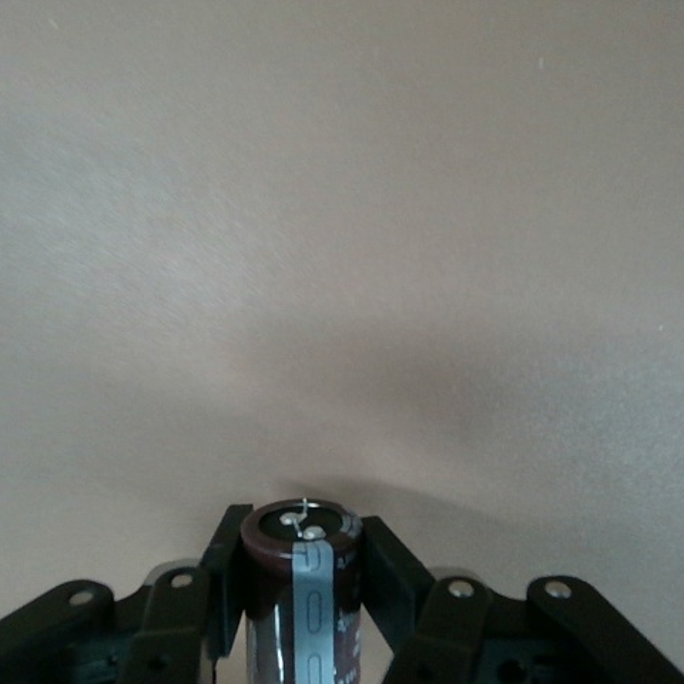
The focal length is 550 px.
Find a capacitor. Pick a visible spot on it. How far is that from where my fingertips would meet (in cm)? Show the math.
Where the fingertips would meet: pixel (307, 556), depth ≈ 16.4 cm
Capacitor: pixel (301, 542), depth ≈ 13.1 cm
Ahead = object depth − fingertip depth = 13.1 − 16.4 = -3.3 cm
Right of the fingertips ≈ 0.1 cm
Down from the fingertips ≈ -1.6 cm
Distance = √(ahead² + right² + down²) = √((-3.3)² + 0.1² + (-1.6)²) = 3.7 cm
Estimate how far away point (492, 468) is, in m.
0.193
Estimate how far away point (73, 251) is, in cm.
18.9
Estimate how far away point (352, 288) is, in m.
0.189
